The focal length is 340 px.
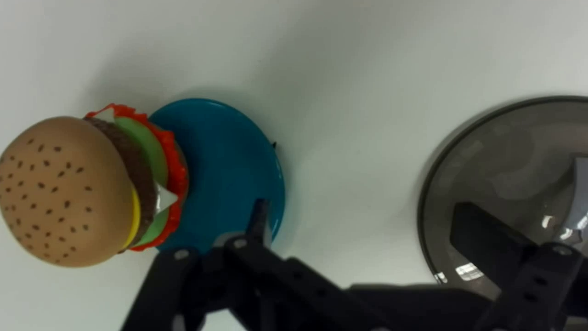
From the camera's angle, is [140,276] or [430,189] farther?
[140,276]

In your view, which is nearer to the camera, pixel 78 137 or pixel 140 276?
pixel 78 137

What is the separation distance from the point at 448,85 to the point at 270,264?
0.400 ft

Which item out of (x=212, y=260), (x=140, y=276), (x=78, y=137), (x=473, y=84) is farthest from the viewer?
(x=140, y=276)

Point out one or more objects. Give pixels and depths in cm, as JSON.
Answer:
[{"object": "teal disc", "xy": [220, 156], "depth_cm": 18.7}, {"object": "lid", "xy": [505, 166], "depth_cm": 15.8}]

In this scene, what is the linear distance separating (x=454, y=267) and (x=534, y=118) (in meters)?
0.080

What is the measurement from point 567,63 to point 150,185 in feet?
0.640

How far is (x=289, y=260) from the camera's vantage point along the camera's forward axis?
3.91 inches

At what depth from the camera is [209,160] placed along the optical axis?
0.622 ft

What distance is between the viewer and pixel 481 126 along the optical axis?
0.519 ft

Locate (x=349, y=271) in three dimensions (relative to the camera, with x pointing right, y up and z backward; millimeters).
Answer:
(30, -59, -187)

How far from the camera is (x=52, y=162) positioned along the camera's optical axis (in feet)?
0.440

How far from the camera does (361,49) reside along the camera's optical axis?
16.8cm

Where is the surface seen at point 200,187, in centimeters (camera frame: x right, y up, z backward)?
(-5.5, -1.2, -19.4)

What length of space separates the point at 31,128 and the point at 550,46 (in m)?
0.229

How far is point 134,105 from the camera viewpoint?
0.665 ft

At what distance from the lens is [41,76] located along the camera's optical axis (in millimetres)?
215

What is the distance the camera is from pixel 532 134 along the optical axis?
154 mm
